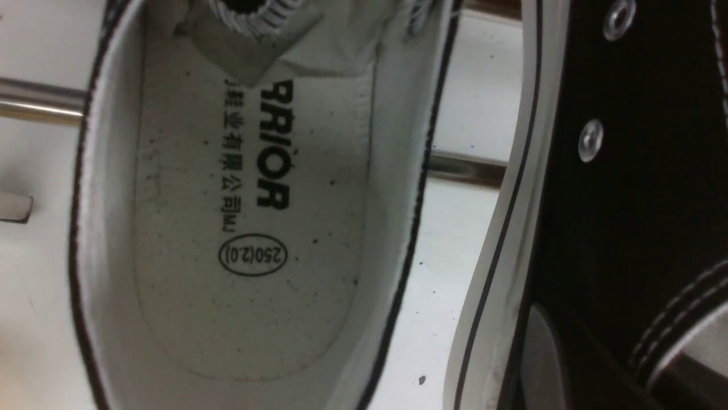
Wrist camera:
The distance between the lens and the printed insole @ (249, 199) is 0.132 metres.
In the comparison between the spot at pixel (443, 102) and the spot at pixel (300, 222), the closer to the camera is the spot at pixel (300, 222).
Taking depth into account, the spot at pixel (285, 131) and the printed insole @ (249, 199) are 0.020 metres apart.
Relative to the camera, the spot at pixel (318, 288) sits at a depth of 0.133 metres.
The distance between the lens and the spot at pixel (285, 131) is 0.134 metres.
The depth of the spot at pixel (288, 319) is 0.131 metres.
